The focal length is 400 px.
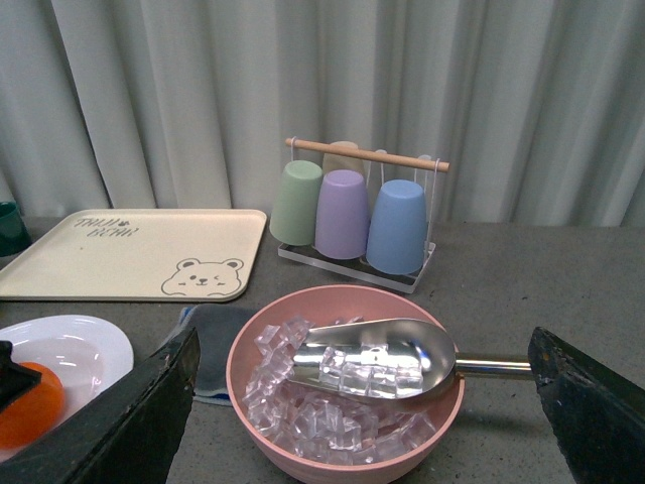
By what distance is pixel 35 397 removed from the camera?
36.5cm

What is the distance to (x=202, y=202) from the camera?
2.532 ft

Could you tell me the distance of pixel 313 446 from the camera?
311mm

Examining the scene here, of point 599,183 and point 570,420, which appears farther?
point 599,183

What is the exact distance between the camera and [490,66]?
658 millimetres

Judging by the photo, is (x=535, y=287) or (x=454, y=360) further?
(x=535, y=287)

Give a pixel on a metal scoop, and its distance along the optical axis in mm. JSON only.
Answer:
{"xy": [373, 353], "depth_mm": 359}

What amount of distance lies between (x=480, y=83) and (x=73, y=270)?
73.3cm

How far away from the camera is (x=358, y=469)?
0.260m

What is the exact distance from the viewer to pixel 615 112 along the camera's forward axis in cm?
67.8

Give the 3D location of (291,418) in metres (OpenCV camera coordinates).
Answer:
(-0.027, 0.148, 0.343)

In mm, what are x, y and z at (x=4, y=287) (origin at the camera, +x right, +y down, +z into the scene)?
(-479, 62, 598)

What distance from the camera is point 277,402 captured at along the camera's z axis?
35.3 cm

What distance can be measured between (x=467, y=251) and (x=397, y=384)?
40.1cm

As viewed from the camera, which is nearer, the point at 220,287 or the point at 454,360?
the point at 454,360

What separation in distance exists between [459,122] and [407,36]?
16.9cm

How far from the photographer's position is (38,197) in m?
0.785

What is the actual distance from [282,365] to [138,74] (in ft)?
1.838
